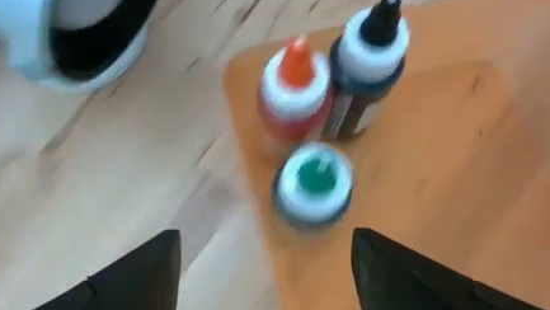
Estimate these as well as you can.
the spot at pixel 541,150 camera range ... 27 cm.
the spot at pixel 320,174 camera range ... 16 cm.
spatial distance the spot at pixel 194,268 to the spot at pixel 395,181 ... 14 cm.
